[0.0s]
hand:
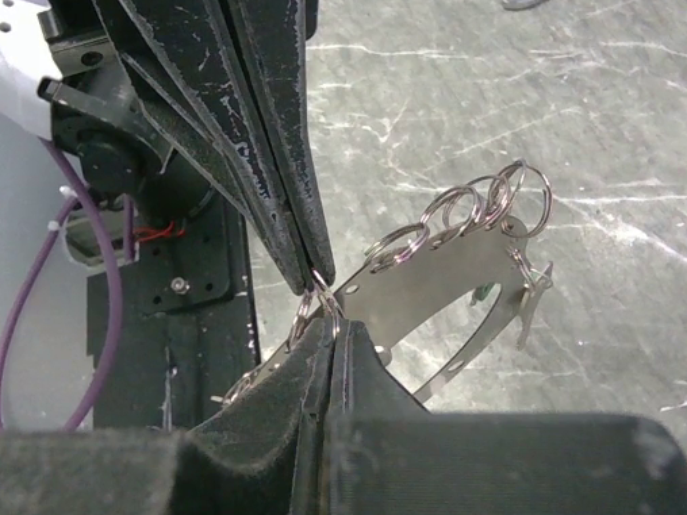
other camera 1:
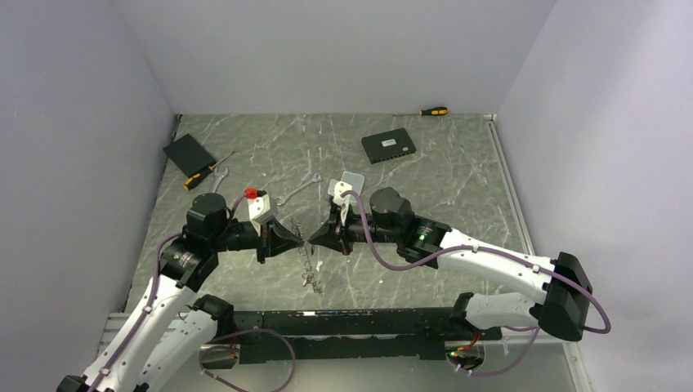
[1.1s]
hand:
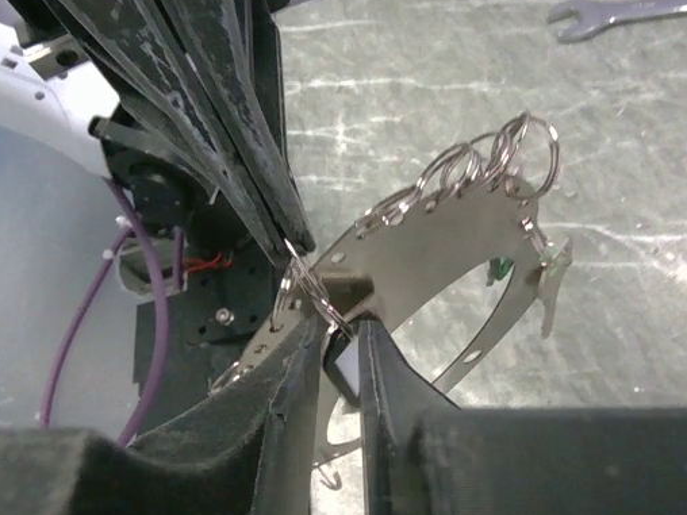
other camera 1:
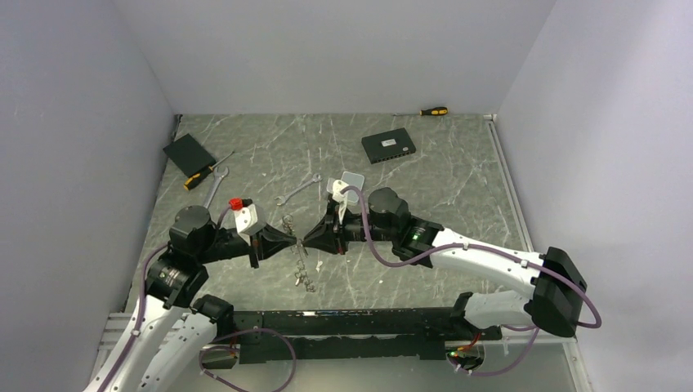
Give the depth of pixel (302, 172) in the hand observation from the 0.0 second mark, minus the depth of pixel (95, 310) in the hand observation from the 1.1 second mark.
-33.6 centimetres
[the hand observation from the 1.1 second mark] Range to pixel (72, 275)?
50.4 centimetres
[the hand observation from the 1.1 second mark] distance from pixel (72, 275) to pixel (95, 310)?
4.9 centimetres
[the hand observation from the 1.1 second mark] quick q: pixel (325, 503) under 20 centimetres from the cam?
no
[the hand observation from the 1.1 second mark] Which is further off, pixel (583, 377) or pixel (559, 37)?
pixel (559, 37)
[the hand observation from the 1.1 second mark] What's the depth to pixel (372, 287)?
15.6 centimetres
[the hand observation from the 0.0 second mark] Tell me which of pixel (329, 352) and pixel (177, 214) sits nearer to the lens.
pixel (329, 352)
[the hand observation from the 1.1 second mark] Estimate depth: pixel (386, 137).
48.6 centimetres
